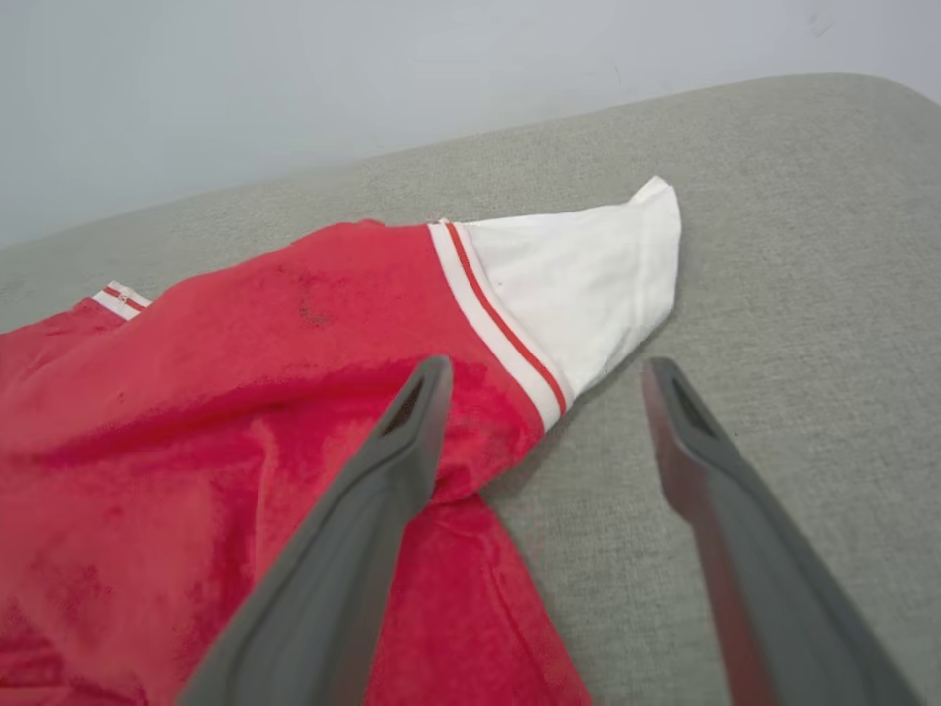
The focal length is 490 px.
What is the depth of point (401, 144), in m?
0.541
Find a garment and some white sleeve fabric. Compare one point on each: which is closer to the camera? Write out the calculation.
Garment: pixel (135, 436), depth: about 18.6 cm
White sleeve fabric: pixel (577, 265), depth: about 21.2 cm
Comparison: 18.6 < 21.2
Answer: garment
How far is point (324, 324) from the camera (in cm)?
19.7
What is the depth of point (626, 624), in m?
0.147
